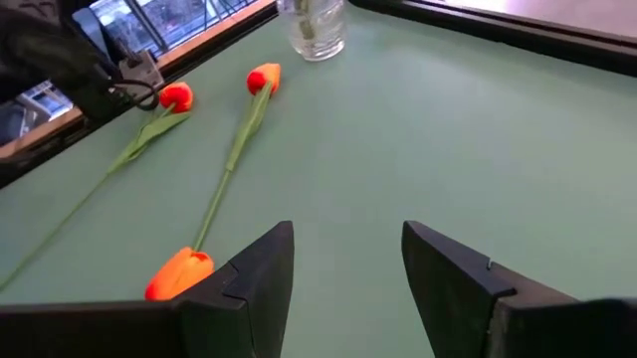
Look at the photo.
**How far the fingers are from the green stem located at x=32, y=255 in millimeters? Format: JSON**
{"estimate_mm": 358}

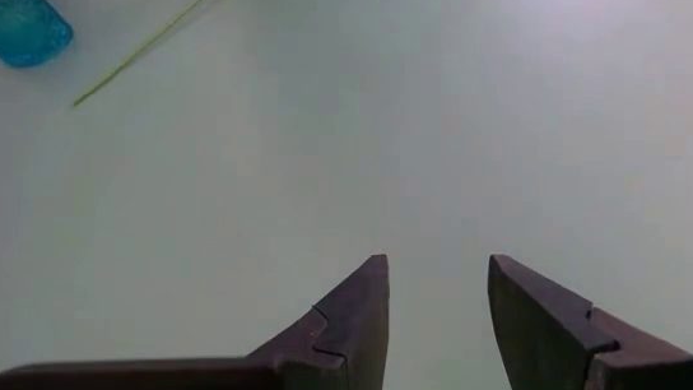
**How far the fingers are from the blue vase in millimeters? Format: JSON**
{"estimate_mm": 443}

